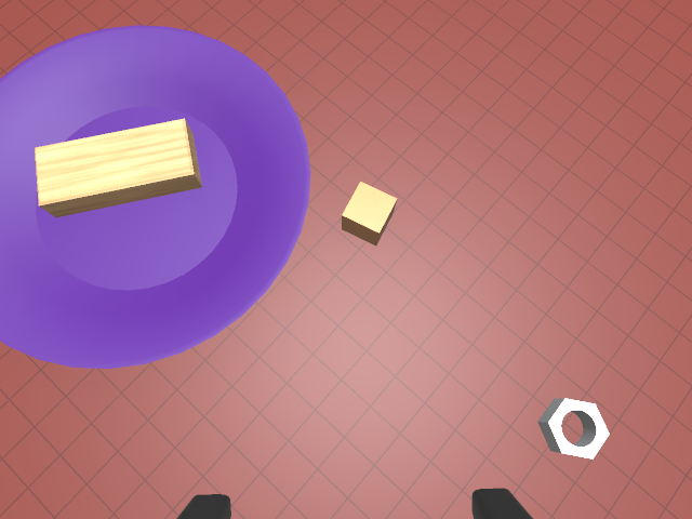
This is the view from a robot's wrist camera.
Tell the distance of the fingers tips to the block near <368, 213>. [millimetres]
183 millimetres
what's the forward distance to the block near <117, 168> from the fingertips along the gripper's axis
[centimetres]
18.6 centimetres
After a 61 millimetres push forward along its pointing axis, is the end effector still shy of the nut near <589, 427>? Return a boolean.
True
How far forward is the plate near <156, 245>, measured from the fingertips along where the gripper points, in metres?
0.187 metres
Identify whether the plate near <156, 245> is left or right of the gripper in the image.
Left
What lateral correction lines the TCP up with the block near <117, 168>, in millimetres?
Left: 121 millimetres
